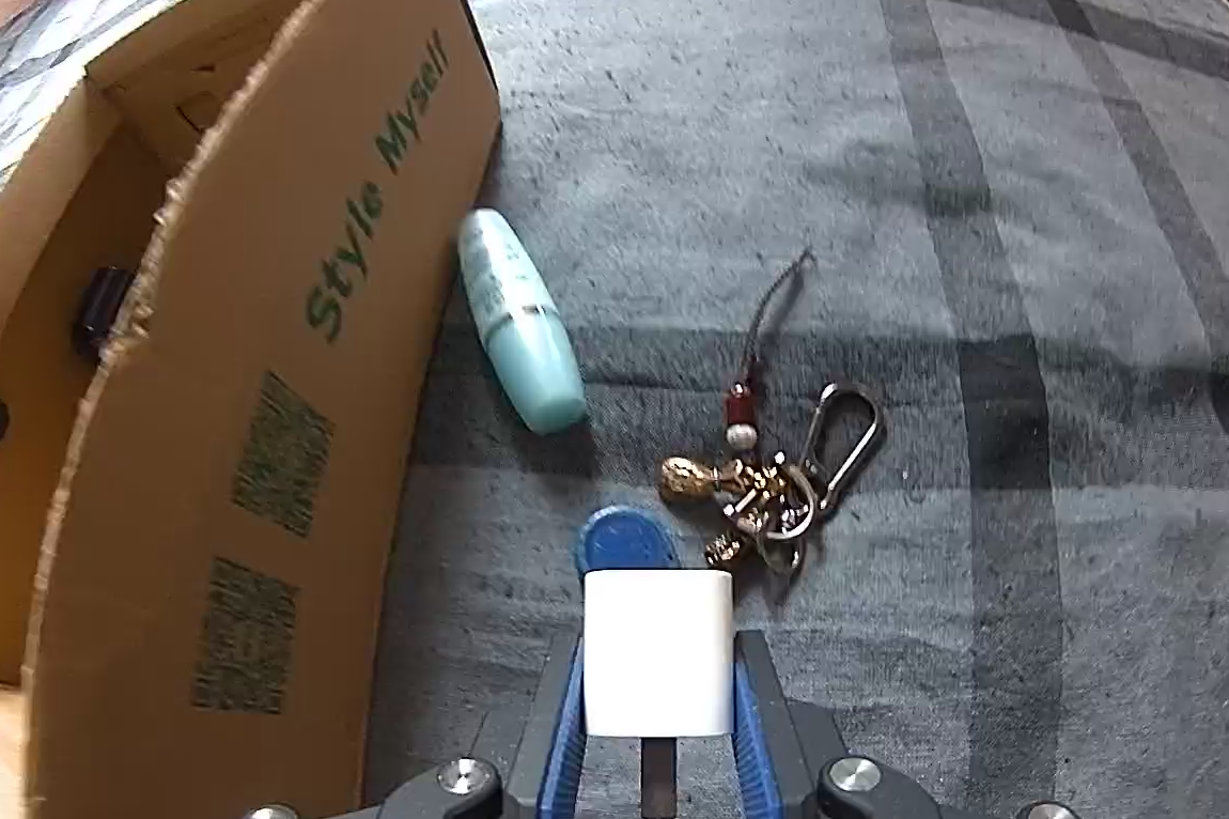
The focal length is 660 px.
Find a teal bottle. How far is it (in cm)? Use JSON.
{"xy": [523, 322], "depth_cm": 19.2}
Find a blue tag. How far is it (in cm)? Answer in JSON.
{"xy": [624, 538], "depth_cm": 18.5}
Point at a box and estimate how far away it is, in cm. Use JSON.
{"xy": [243, 423], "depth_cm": 12.2}
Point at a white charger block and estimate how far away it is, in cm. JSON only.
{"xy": [658, 652], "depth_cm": 10.5}
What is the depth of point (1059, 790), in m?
0.14
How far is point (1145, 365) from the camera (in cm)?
18.6
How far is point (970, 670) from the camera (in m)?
0.16
